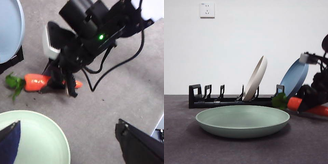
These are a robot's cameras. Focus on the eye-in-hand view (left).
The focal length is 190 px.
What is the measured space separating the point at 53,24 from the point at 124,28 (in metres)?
0.131

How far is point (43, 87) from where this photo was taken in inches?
18.50

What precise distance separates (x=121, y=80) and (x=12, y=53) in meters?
0.295

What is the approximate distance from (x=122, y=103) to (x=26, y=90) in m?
0.238

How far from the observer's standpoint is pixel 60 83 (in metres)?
0.452

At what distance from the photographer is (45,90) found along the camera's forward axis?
1.560ft

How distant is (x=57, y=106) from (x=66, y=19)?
0.205 m

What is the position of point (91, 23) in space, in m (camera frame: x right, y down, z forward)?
(0.015, -0.096, 0.323)

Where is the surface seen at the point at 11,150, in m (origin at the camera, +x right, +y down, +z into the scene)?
(-0.041, 0.040, 0.109)

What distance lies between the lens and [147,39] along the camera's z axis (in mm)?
684

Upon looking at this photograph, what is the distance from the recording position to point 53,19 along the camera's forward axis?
2.324 feet

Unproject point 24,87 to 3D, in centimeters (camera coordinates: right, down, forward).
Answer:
(-14.0, 1.3, 46.2)

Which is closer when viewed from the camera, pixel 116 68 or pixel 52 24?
pixel 52 24

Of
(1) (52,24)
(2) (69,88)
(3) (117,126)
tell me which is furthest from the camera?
(2) (69,88)

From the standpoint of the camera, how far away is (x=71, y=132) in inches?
15.95

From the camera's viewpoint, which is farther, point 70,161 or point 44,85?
point 44,85

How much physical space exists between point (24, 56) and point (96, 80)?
22.0 centimetres

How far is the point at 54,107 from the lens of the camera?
1.458 feet

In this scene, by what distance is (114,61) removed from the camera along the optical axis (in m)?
0.585

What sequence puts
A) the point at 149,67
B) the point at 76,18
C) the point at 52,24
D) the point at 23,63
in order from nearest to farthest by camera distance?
1. the point at 76,18
2. the point at 52,24
3. the point at 23,63
4. the point at 149,67

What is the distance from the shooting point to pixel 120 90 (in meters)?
0.507

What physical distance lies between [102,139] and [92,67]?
22.1 cm

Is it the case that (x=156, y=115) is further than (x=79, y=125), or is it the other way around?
(x=156, y=115)
